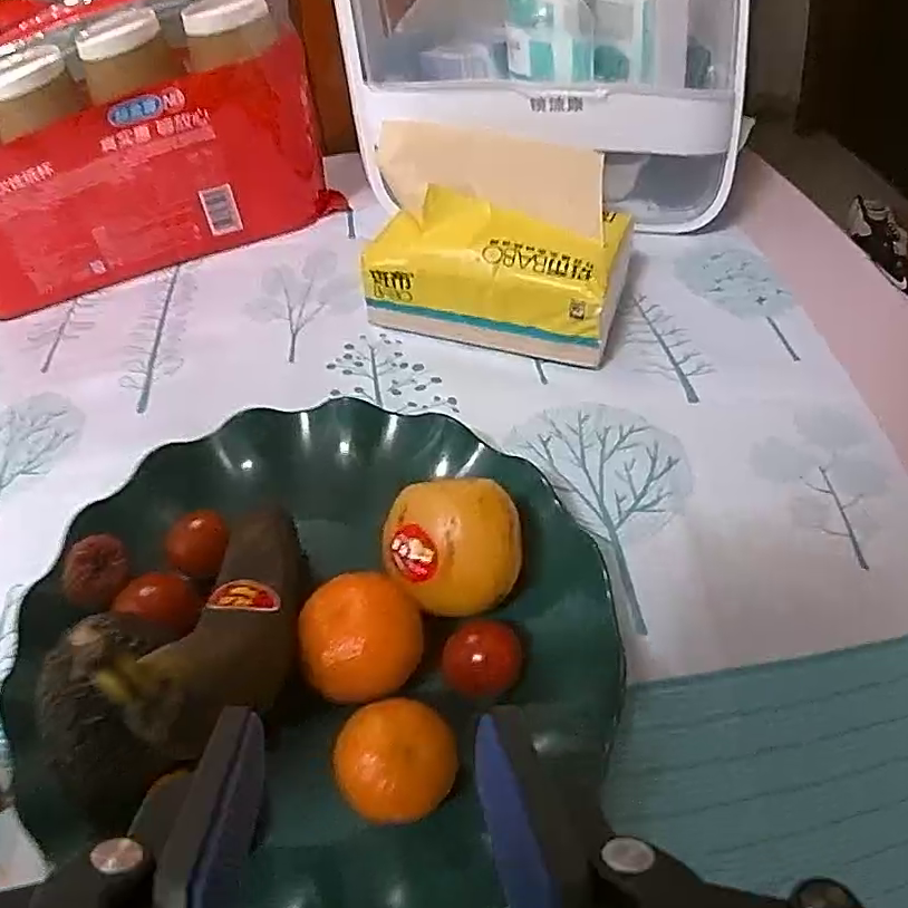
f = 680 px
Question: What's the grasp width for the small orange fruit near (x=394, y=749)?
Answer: 1.5 inches

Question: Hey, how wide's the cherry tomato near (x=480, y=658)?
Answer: 1.1 inches

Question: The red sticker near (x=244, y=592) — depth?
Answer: 8.8 inches

